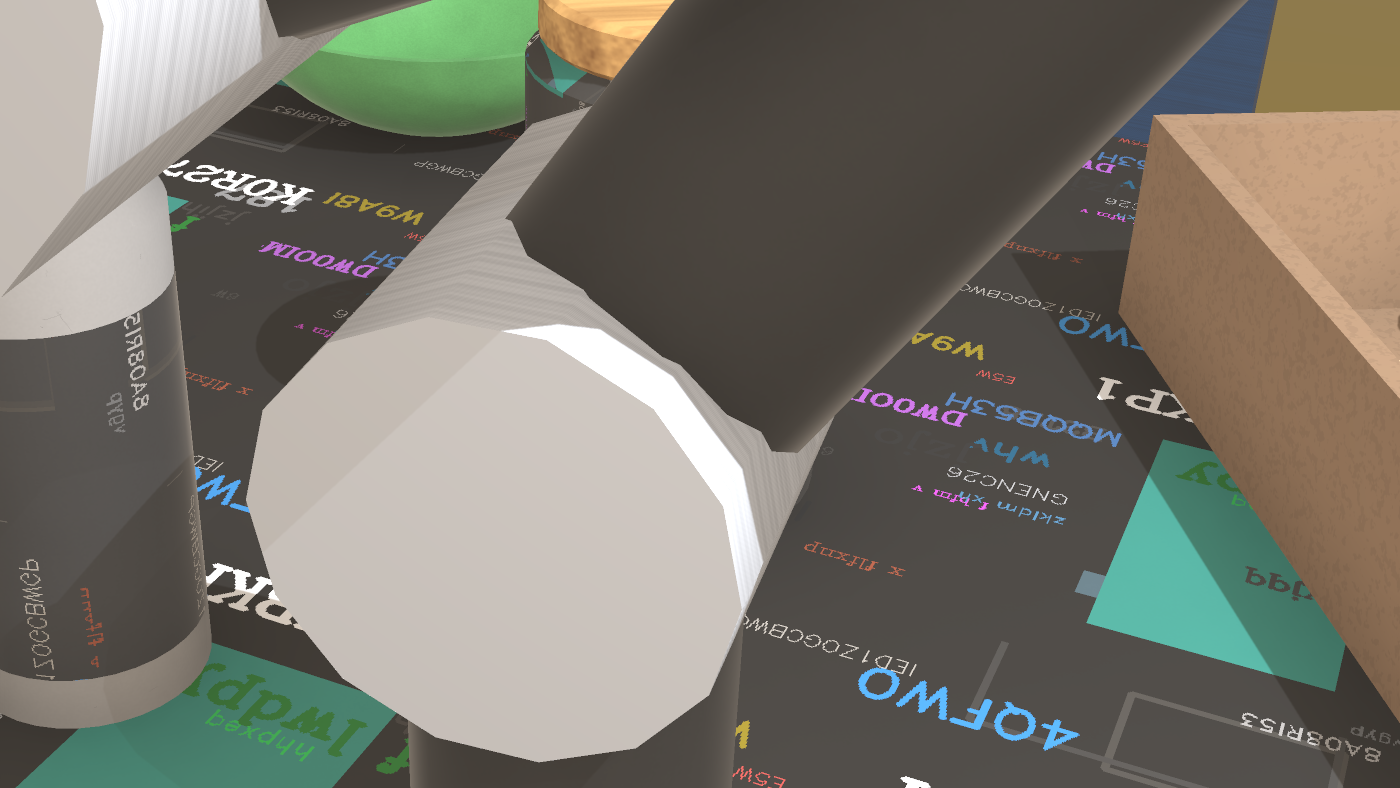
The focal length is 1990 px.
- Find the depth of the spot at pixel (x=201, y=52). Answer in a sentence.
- In camera coordinates, the spot at pixel (x=201, y=52) has a depth of 20.5 centimeters.
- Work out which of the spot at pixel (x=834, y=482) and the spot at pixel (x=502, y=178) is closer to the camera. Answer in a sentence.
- Looking at the spot at pixel (x=834, y=482) and the spot at pixel (x=502, y=178), what sits nearer the lens is the spot at pixel (x=502, y=178).
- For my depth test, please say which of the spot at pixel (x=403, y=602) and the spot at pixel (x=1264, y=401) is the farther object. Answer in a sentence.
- Of the spot at pixel (x=403, y=602) and the spot at pixel (x=1264, y=401), the camera is farther from the spot at pixel (x=1264, y=401).
